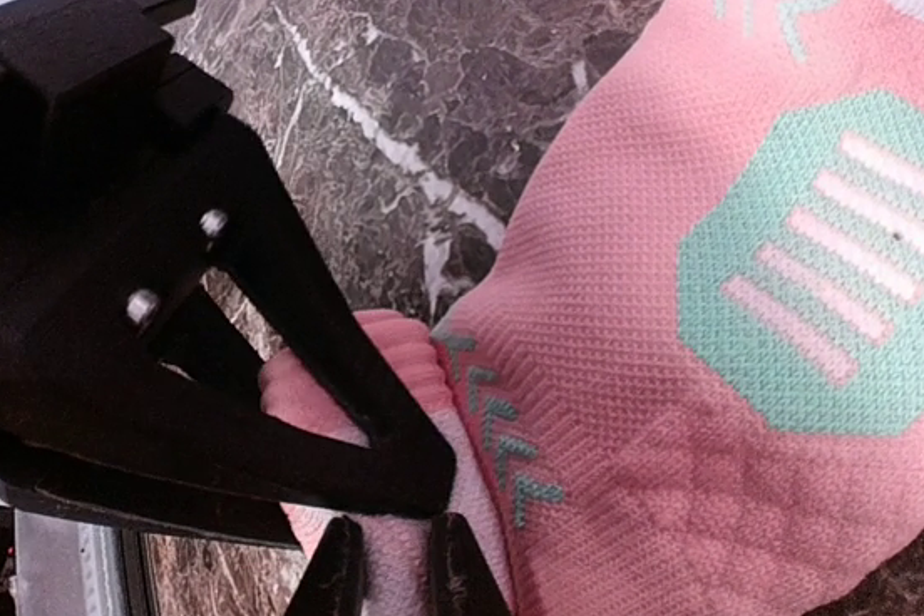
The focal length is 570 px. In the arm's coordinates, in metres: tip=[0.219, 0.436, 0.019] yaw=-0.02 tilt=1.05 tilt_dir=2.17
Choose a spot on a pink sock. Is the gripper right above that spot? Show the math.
Pink sock: pixel (692, 360)
Spot straight below the gripper: (473, 530)
Offset right in the picture ≈ 0.052 m
Offset up in the picture ≈ 0.027 m
Picture right, in the arm's axes = (cos(yaw), sin(yaw)) = (cos(-0.02), sin(-0.02)) = (1.000, -0.020)
Picture up, in the arm's axes = (-sin(yaw), cos(yaw)) = (0.020, 1.000)
Move = offset right × picture right + offset up × picture up = 0.052 × (1.000, -0.020) + 0.027 × (0.020, 1.000) = (0.053, 0.026) m
Target = tip + move = (0.219, 0.436) + (0.053, 0.026) = (0.272, 0.462) m
Length of the move = √(0.053² + 0.026²) = 0.059 m
Lined up (within 0.02 m)? 0.059 ≥ 0.02, so no
